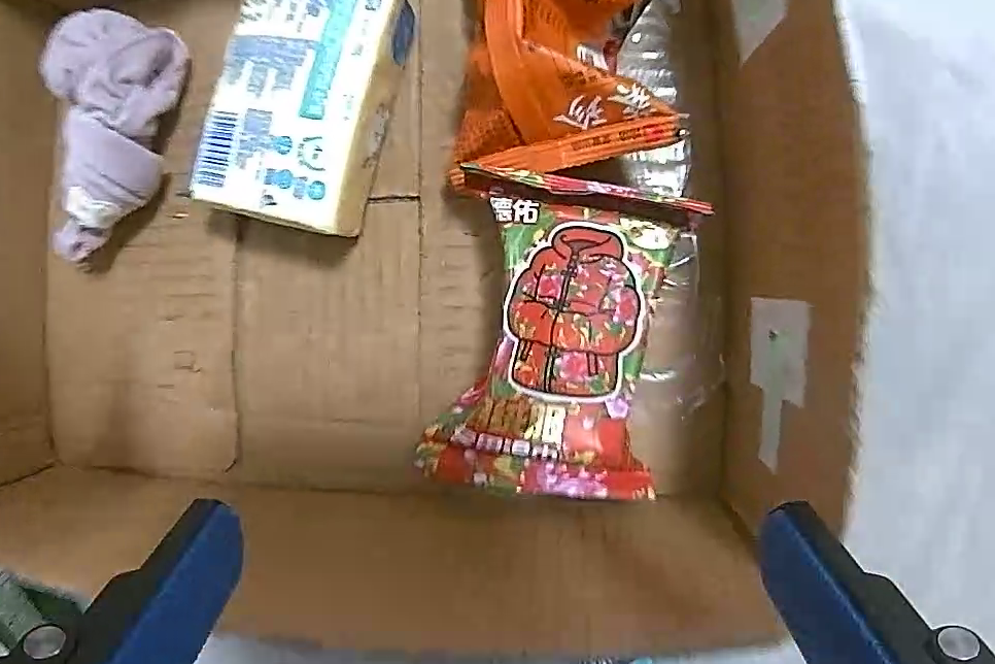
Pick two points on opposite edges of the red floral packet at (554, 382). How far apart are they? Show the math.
Real size ≈ 10.1 cm
Edges: (537, 492), (588, 182)
Size in pixels = √((588 − 537)² + (492 − 182)²) = 314 px
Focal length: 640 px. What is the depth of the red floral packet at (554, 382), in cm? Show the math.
Distance from the camera = focal length × real size / size in pixels = 640 × 10.1 / 314 = 20.6 cm
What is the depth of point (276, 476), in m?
0.242
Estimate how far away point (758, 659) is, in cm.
21.6
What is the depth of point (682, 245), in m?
0.221
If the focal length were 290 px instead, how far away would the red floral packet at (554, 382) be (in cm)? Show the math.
Distance from the camera = focal length × real size / size in pixels = 290 × 10.1 / 314 = 9.3 cm
